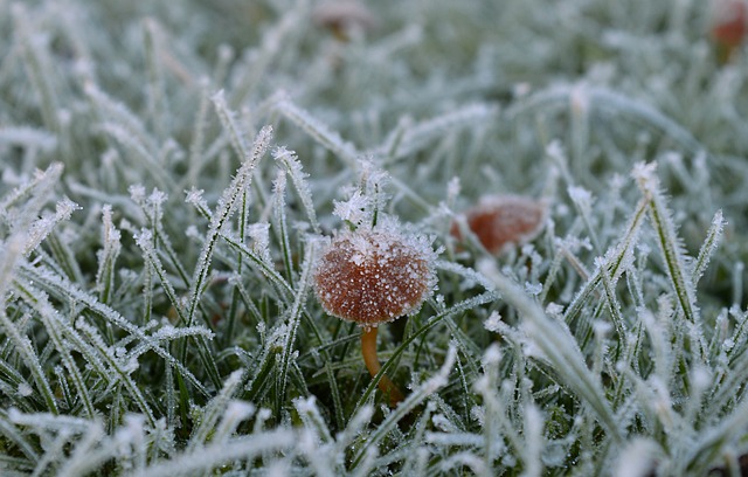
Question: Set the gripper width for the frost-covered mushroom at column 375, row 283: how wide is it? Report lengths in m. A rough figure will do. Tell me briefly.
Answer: Roughly 0.02m.

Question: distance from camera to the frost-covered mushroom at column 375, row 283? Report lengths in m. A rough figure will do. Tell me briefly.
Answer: Looks like 0.19m.

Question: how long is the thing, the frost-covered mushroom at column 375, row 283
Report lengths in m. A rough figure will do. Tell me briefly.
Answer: Looks like 0.03m.

